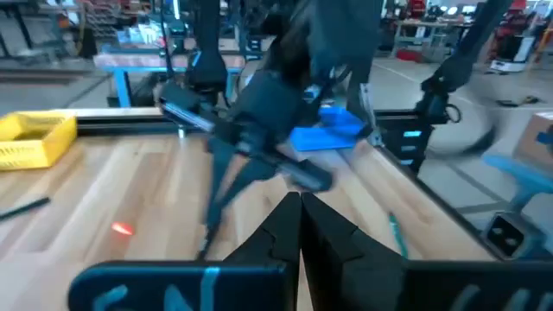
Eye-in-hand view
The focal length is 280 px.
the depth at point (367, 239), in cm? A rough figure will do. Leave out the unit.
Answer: 7
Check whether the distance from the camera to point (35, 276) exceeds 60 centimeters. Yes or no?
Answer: no
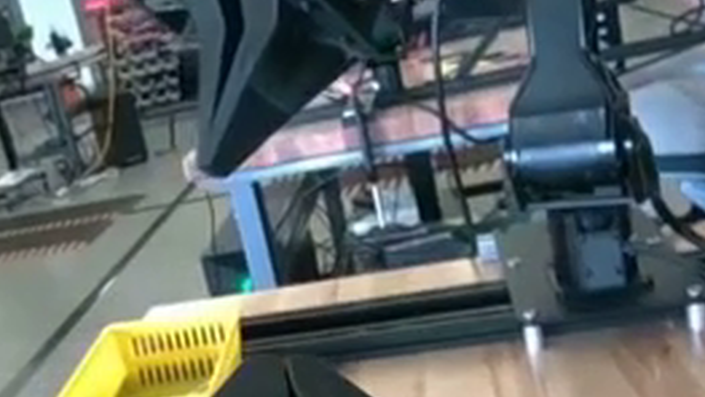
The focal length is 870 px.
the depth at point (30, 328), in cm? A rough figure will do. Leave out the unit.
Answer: 335
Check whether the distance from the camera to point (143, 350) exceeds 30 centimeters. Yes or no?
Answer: yes
